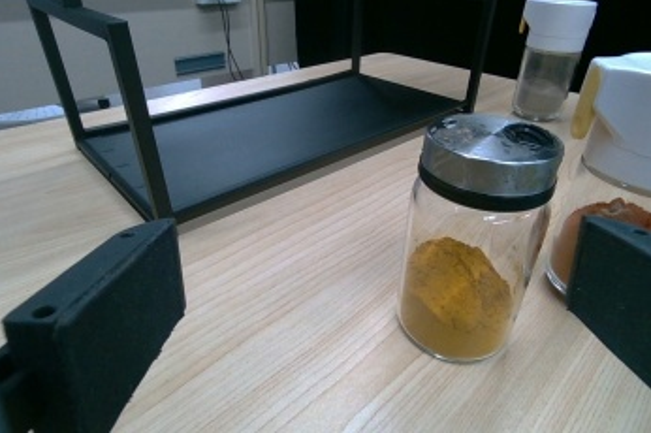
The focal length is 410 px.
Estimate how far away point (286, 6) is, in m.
1.91
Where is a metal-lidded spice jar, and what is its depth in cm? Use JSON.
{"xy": [490, 160], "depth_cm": 15.7}
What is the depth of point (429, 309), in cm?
20.1
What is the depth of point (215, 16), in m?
1.72
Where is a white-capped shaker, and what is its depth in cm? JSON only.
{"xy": [559, 17], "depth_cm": 44.9}
